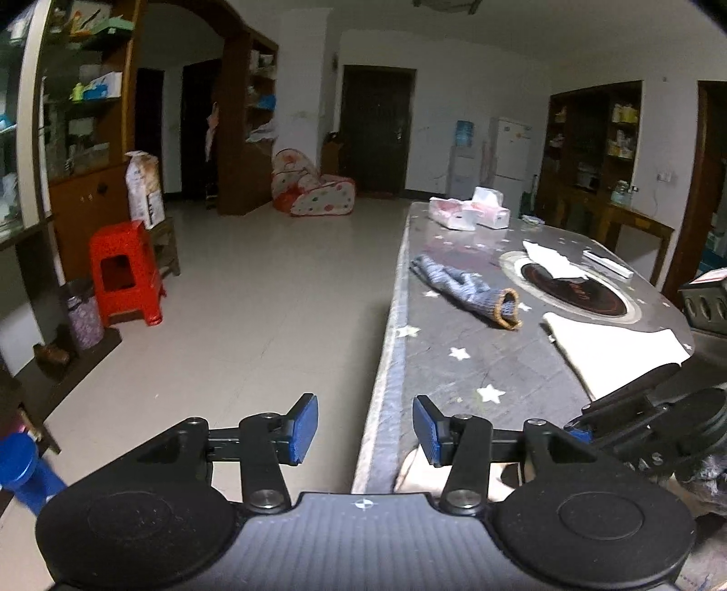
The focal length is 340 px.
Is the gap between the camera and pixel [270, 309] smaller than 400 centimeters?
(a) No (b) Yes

(b)

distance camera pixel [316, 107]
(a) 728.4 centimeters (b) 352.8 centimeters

(b)

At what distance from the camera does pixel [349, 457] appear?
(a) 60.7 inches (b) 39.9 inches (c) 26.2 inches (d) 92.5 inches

(b)

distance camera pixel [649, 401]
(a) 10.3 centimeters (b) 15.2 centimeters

(b)

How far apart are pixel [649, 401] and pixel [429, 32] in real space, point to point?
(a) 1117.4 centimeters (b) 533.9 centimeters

(b)

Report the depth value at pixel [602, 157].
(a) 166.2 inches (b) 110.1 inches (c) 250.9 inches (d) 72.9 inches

(b)

